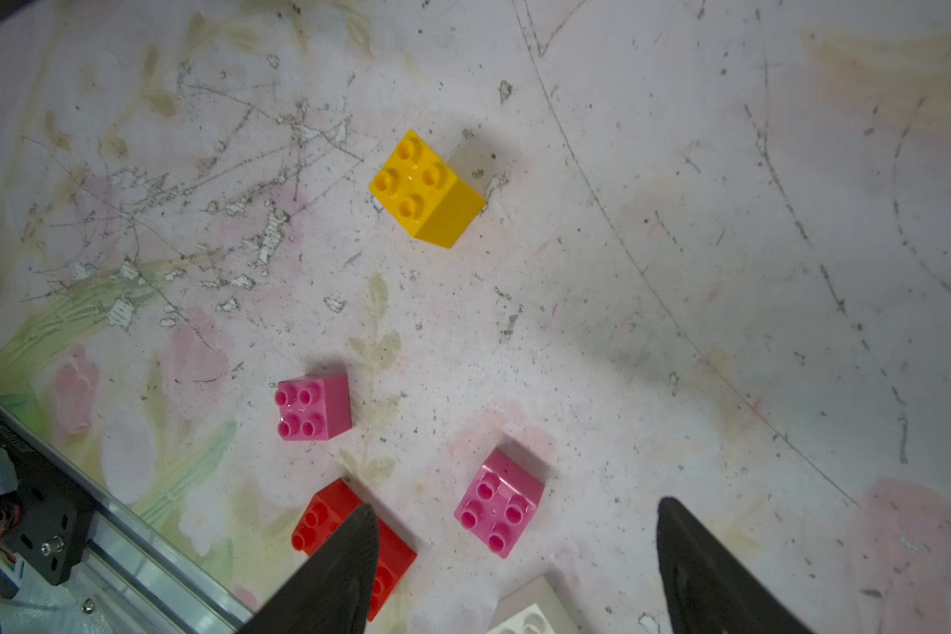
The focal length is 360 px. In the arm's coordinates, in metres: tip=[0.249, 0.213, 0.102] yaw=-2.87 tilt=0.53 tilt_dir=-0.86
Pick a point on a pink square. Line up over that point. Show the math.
Pink square: pixel (497, 506)
Going straight down, the gripper lands at: (558, 427)
Offset right in the image ≈ -0.027 m
Offset up in the image ≈ -0.033 m
Image right, in the arm's axes = (cos(yaw), sin(yaw)) = (cos(-2.87), sin(-2.87)) = (-0.963, -0.268)
Image up, in the arm's axes = (-sin(yaw), cos(yaw)) = (0.268, -0.963)
Move = offset right × image right + offset up × image up = -0.027 × (-0.963, -0.268) + (-0.033) × (0.268, -0.963) = (0.017, 0.039) m
New position = tip + move = (0.249, 0.213) + (0.017, 0.039) = (0.266, 0.252) m
Distance to move = √(0.017² + 0.039²) = 0.043 m
Already lined up (within 0.02 m)? 0.043 ≥ 0.02, so no
